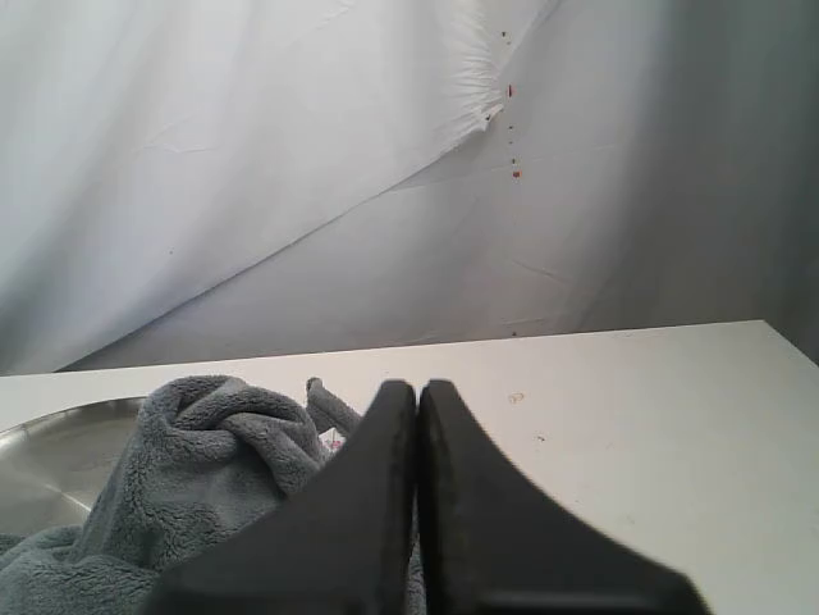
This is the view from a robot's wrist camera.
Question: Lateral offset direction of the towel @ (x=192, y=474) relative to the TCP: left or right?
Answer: Compared with the jaws, the towel @ (x=192, y=474) is off to the left.

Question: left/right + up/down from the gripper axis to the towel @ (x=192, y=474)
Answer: Aligning the claw with the towel @ (x=192, y=474) in the tool frame takes 11.1 cm left and 13.5 cm down.

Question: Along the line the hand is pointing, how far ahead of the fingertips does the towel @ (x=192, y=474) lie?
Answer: Ignoring sideways offset, the towel @ (x=192, y=474) is ahead of the fingertips along the tool axis by 17.4 cm.

